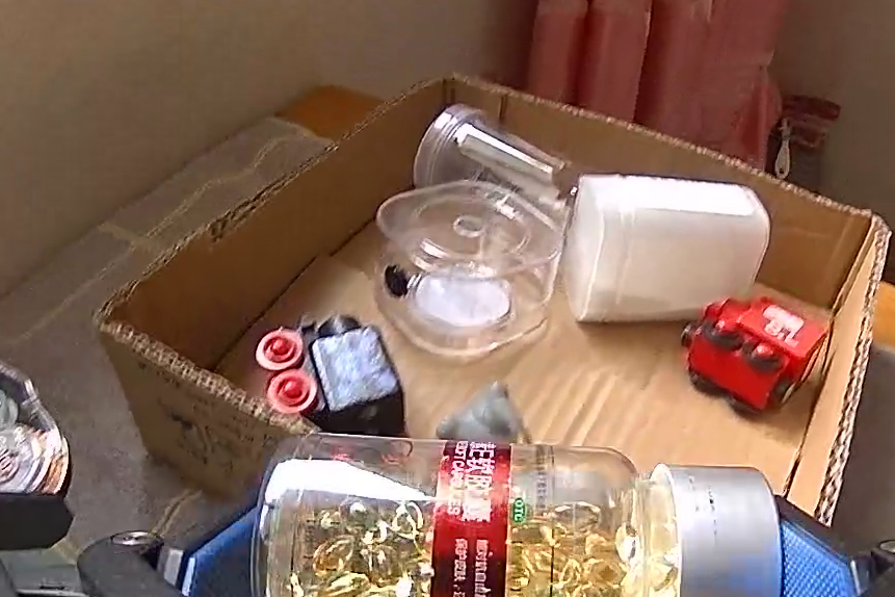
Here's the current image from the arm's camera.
### In comparison with the cardboard box @ (295, 251), is the red toy train car positioned left or right in the photo?
right

### if the fingers only open to 0.92 inches, is the red toy train car narrow enough for them? True or false?
false

### which way does the cardboard box @ (295, 251) move in the image to get to the red toy train car, up or down?
down

